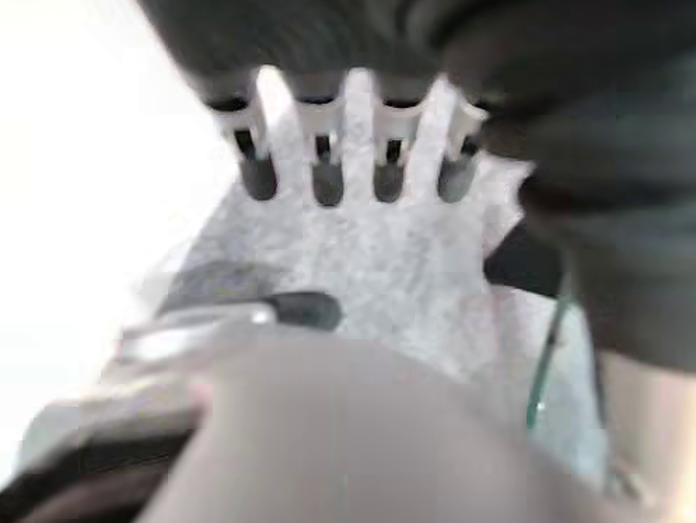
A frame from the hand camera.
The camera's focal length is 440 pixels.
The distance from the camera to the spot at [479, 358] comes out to 0.58 meters.
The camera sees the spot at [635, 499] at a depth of 0.08 meters.
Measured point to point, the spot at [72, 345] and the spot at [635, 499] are 0.62 meters apart.
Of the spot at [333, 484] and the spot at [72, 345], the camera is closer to the spot at [333, 484].
